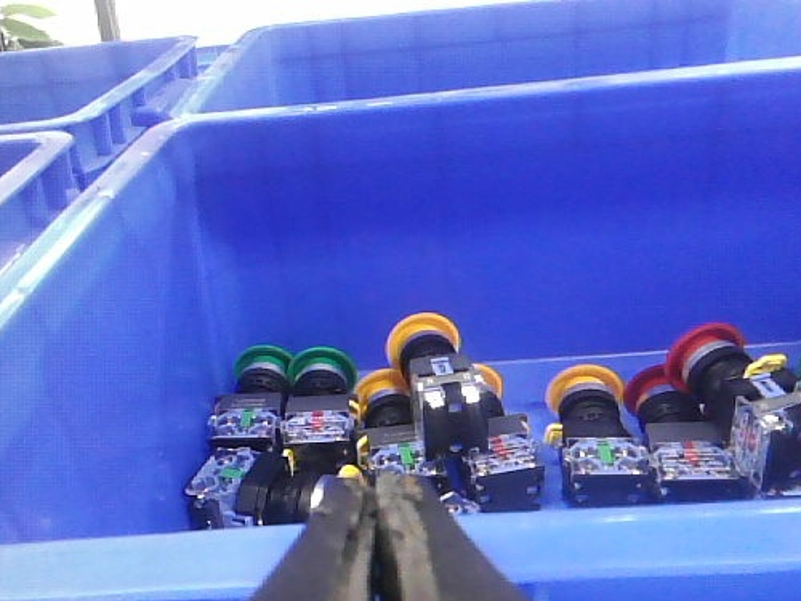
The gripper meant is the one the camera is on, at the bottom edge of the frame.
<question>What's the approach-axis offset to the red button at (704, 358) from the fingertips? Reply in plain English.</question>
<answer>The forward distance from the fingertips along the approach axis to the red button at (704, 358) is 10 inches.</answer>
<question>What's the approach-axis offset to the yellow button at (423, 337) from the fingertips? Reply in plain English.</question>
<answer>The forward distance from the fingertips along the approach axis to the yellow button at (423, 337) is 11 inches.</answer>
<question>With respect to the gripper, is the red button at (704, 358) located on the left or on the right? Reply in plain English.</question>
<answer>For alignment with the red button at (704, 358), the direction of travel is right.</answer>
